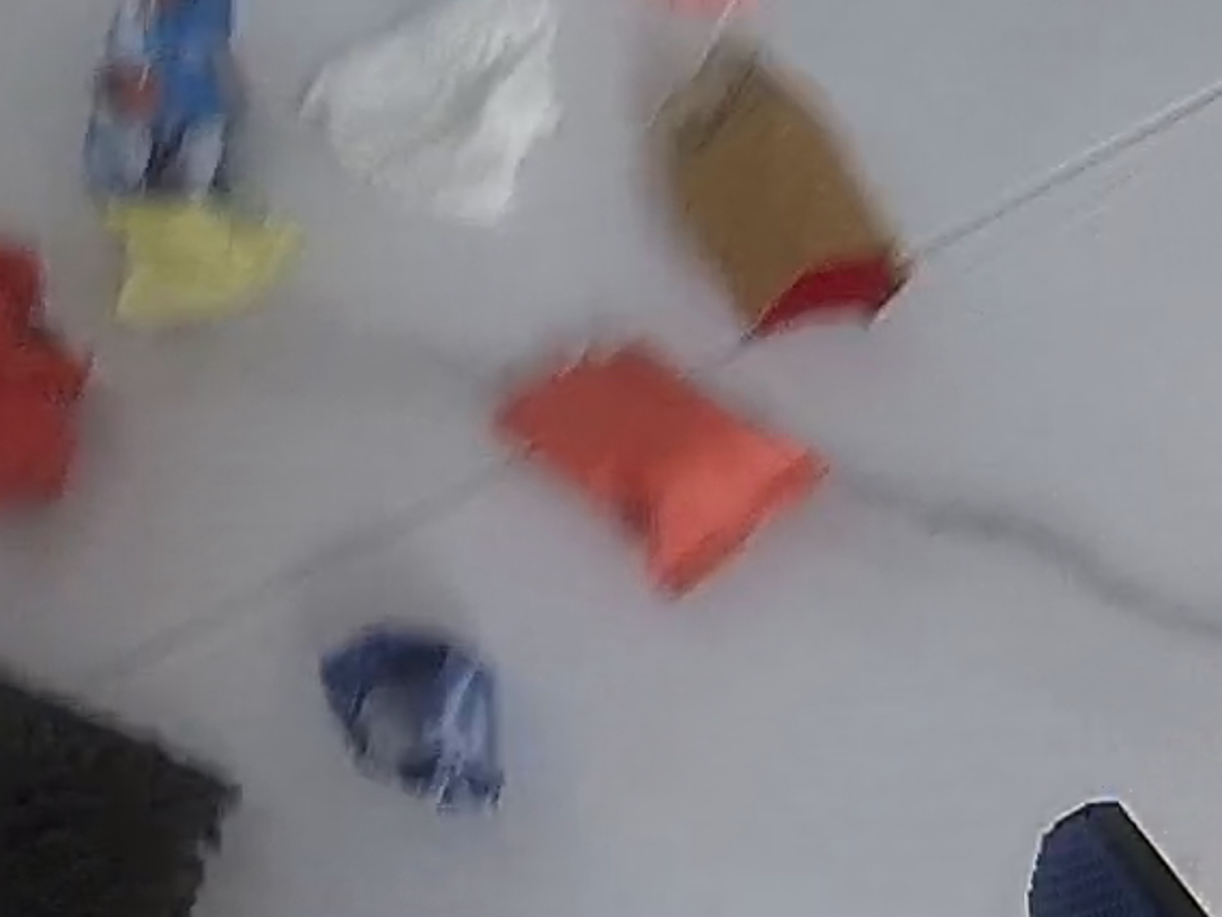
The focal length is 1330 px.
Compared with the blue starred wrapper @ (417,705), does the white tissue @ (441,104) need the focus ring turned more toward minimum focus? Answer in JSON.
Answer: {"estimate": "no"}
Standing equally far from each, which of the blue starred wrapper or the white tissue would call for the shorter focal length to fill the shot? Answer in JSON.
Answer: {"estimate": "the white tissue"}
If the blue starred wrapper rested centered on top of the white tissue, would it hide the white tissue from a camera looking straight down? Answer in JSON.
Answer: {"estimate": "no"}
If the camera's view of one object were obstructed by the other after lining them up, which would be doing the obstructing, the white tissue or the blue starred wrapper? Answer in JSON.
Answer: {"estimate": "the blue starred wrapper"}
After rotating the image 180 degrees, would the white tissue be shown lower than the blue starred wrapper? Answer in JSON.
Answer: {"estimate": "yes"}
